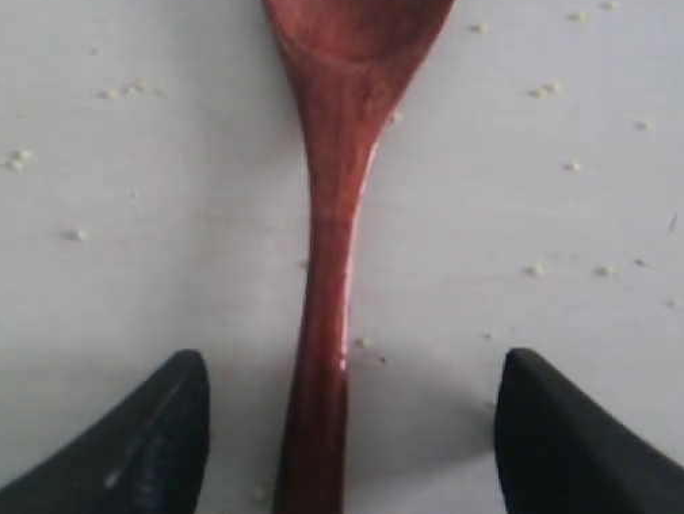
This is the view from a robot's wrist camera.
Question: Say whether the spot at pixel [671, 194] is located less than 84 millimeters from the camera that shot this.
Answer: no

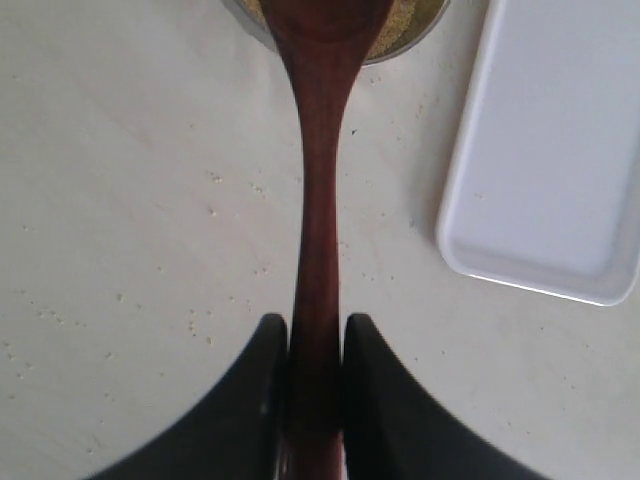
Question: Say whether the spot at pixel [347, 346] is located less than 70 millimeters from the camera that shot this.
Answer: no

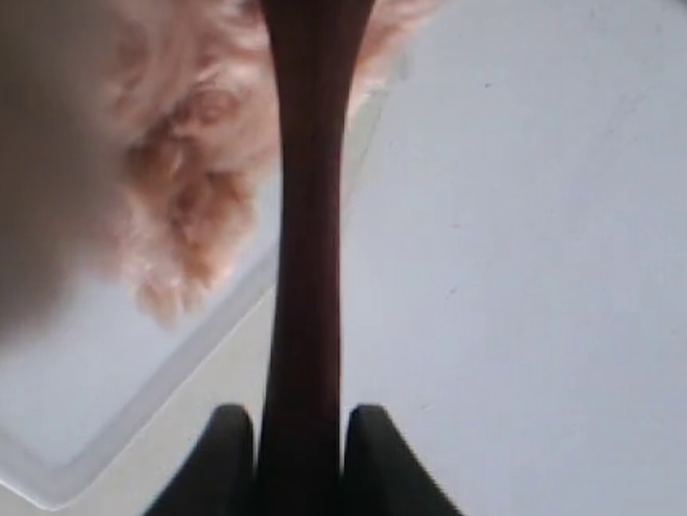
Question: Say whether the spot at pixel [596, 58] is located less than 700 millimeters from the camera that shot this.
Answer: yes

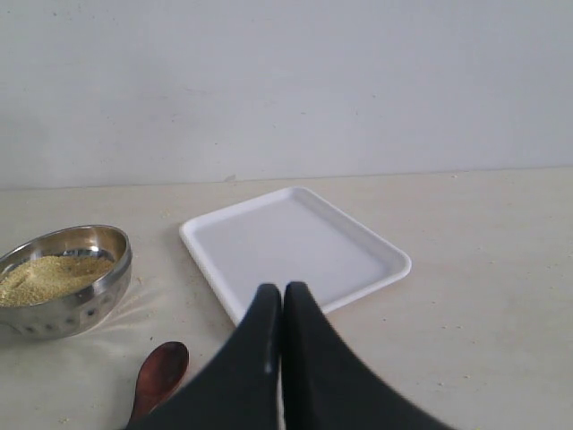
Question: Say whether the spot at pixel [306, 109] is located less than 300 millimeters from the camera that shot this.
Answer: no

